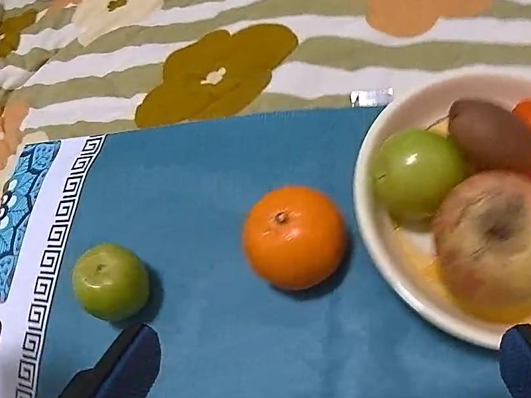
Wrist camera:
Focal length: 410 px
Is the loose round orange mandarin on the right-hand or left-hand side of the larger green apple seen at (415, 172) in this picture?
left
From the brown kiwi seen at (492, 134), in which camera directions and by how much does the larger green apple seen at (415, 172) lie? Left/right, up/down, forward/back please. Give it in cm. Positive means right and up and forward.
-4.2, -2.1, 1.2
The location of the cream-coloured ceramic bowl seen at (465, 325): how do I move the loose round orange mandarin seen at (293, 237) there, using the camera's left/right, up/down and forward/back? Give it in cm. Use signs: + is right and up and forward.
8.7, -4.3, -2.6
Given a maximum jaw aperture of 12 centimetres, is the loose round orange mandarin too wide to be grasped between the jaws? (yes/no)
no
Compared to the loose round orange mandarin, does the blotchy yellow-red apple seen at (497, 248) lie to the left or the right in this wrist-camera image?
right
